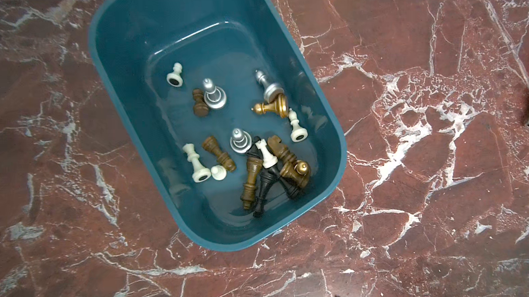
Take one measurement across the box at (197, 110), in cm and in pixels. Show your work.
Real span ≈ 16.7 cm
Edge pixels: (134, 144), (302, 55)
Apparent span = √((302 − 134)² + (144 − 55)²) = 190 px
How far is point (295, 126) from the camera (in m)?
0.263
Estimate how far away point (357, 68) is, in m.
0.293
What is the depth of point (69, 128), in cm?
24.9
